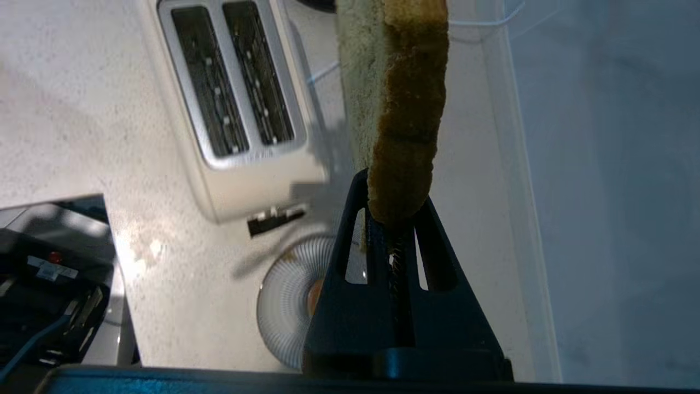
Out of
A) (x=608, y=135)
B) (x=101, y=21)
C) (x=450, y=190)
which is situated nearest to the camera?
(x=101, y=21)

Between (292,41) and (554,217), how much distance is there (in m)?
0.487

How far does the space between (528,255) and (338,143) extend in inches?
15.39

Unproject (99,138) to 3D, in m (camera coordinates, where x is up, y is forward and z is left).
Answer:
(0.070, 0.410, 0.296)

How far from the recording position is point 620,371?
50.5 cm

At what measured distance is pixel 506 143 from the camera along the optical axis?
0.613 m

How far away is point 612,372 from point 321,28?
667 millimetres

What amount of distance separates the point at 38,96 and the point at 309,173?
12.93 inches

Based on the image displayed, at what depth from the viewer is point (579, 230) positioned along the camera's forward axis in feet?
1.752

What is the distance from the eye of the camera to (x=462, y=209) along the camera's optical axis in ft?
1.964

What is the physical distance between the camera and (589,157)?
50.1 centimetres

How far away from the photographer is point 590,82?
0.482 meters

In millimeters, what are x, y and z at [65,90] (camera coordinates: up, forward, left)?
(123, 399, 327)

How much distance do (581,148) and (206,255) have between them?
1.789 ft

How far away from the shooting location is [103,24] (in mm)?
414

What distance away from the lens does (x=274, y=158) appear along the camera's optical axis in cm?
32.0

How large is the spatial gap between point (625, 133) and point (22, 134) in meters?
0.723

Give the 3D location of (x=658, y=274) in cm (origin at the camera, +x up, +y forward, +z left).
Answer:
(-9.8, 44.4, -39.3)

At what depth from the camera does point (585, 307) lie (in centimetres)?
54.1

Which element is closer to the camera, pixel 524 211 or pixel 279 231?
pixel 279 231

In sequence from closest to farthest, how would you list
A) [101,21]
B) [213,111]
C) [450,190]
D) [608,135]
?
[213,111] < [101,21] < [608,135] < [450,190]

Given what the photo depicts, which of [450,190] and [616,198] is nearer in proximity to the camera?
[616,198]
